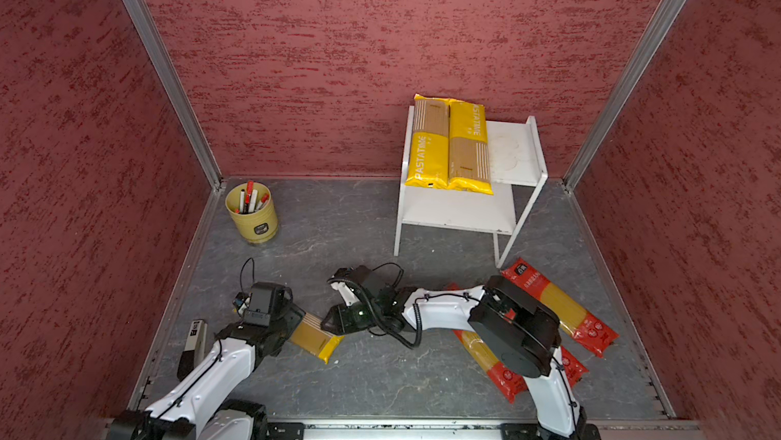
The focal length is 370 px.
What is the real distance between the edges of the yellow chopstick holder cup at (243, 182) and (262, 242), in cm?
17.1
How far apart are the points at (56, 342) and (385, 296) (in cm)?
59.1
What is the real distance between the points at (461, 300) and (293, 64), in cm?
72.0
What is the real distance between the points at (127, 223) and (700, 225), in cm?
123.4
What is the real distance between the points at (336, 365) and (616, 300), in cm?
76.9
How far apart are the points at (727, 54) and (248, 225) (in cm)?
109.8
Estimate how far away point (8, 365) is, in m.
0.568
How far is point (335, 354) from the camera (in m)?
0.870
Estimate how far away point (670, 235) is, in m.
0.856
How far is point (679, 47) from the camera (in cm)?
83.0
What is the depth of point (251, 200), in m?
1.017
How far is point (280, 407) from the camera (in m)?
0.801
